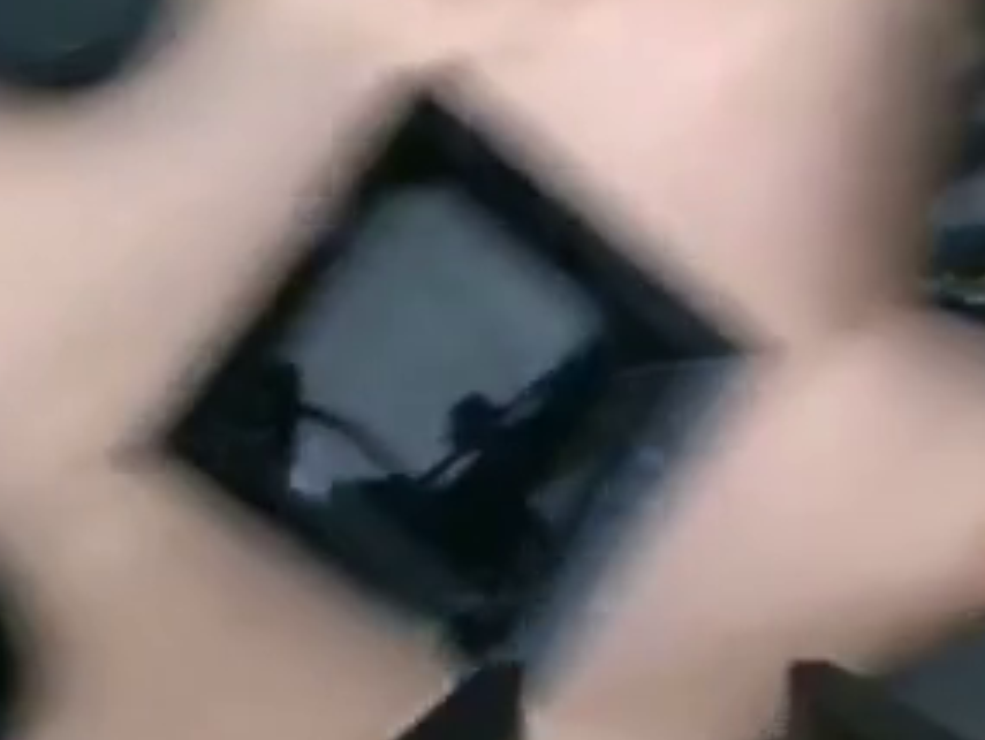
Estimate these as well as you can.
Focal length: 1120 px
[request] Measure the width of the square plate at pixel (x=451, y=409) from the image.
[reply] About 0.062m.
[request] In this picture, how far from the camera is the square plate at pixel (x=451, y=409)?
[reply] About 0.161m.
